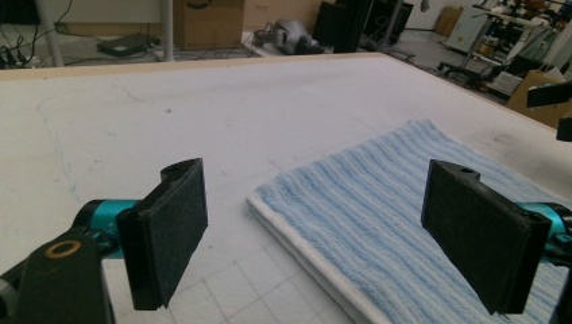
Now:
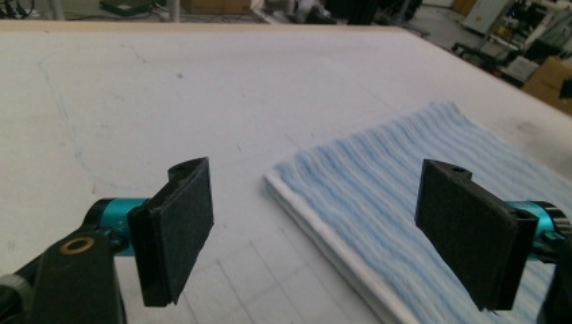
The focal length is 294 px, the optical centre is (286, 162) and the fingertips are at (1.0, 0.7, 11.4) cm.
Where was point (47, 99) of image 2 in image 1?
[44, 139]
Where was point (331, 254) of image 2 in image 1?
[310, 267]
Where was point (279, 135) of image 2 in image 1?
[262, 160]
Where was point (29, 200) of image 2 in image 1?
[26, 233]
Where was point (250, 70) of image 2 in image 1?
[235, 102]
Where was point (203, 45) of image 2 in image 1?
[191, 81]
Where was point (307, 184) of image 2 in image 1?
[287, 203]
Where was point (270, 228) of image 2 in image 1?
[253, 247]
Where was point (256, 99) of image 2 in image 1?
[241, 128]
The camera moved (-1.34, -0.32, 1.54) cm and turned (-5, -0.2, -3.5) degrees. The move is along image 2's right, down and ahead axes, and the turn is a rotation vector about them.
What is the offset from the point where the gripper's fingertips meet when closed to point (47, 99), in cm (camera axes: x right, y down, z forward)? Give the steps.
Same point in image 1: (44, 139)
Lens distortion: small
Without the rotation = (44, 139) rotated by (5, 0.2, 3.5) degrees = (45, 98)
Shift in x = 45 - 47 = -2 px, too small to triangulate
Estimated depth ≈ 19.5 cm
Right of the camera = (x - centre x) * depth / focal length = (47 - 286) * 19.5 / 294 = -15.9 cm
Down from the camera = (y - centre y) * depth / focal length = (99 - 162) * 19.5 / 294 = -4.2 cm
Offset = (right, down, depth) - fingertips = (-15.9, -4.2, 19.5) - (1.0, 0.7, 11.4) = (-16.9, -4.9, 8.1) cm
Would the fingertips close on that exact spot? no
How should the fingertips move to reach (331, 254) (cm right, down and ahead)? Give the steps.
Same point in image 1: (310, 267)
Lens distortion: small
Without the rotation = (310, 267) rotated by (5, 0.2, 3.5) degrees = (305, 240)
Shift in x = 305 - 331 = -26 px
Pixels from centre = 305 - 286 = 19 px
Depth = (focal length * move right - pixels from centre * move ahead) / shift = (294 * (-1.34) - 19 * 1.54) / (-26) = (-393.96 - 29.26) / (-26) = -423.22 / (-26) = 16.3 cm
Right of the camera = (x - centre x) * depth / focal length = (331 - 286) * 16.3 / 294 = 2.5 cm
Down from the camera = (y - centre y) * depth / focal length = (254 - 162) * 16.3 / 294 = 5.1 cm
Offset = (right, down, depth) - fingertips = (2.5, 5.1, 16.3) - (1.0, 0.7, 11.4) = (1.5, 4.4, 4.9) cm
Would the fingertips close on that exact spot? no
